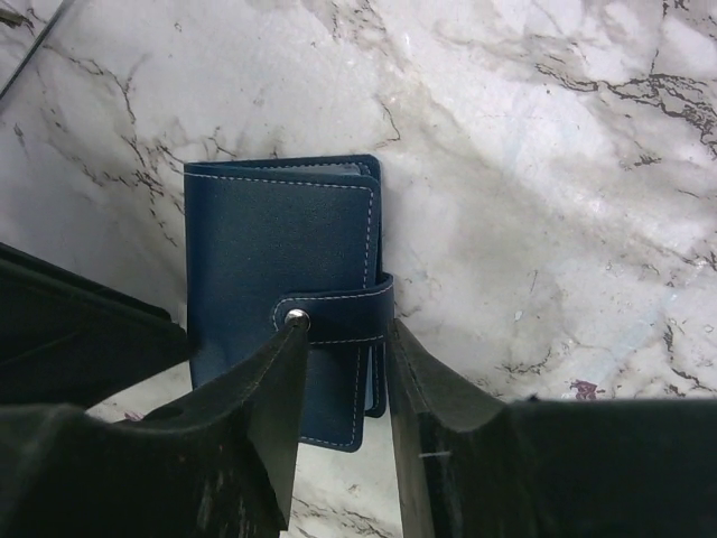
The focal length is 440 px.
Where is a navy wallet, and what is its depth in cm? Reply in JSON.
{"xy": [285, 230], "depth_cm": 15.0}
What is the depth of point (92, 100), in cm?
17.7
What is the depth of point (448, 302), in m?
0.169
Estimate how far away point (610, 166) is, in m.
0.148
